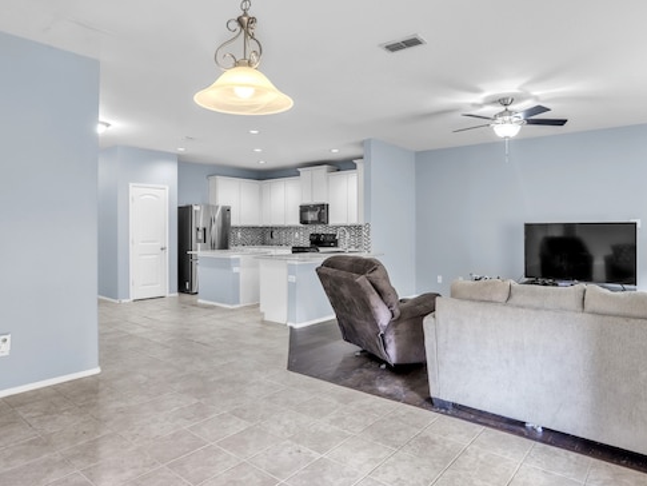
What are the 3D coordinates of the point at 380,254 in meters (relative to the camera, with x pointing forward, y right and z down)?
(6.41, 0.89, 0.17)

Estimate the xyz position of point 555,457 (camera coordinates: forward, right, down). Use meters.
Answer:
(2.27, 1.28, 1.18)

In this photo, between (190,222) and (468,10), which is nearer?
(468,10)

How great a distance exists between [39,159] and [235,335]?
2664 mm

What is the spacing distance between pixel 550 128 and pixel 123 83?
5.33 meters

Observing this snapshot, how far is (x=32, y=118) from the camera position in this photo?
3359 mm

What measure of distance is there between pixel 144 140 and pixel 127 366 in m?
4.01

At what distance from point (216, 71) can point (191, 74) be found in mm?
265

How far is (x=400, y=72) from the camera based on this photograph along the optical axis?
3.71 m

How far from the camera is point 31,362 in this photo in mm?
3422

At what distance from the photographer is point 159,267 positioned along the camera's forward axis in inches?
311

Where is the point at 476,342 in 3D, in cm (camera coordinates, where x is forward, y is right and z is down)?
(268, 100, 64)

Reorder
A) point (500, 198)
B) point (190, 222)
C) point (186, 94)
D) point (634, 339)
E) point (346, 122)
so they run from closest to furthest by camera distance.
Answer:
point (634, 339)
point (186, 94)
point (346, 122)
point (500, 198)
point (190, 222)

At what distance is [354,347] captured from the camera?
4499mm

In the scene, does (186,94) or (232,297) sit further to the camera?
(232,297)

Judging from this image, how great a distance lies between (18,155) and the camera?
330cm

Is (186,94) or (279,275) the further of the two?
(279,275)

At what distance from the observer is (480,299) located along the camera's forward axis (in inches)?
109

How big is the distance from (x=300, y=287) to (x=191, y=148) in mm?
3474

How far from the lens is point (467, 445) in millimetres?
2430

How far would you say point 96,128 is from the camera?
370 centimetres

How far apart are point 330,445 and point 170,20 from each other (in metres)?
2.93

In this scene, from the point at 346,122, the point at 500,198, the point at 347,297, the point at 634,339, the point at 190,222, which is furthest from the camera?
the point at 190,222
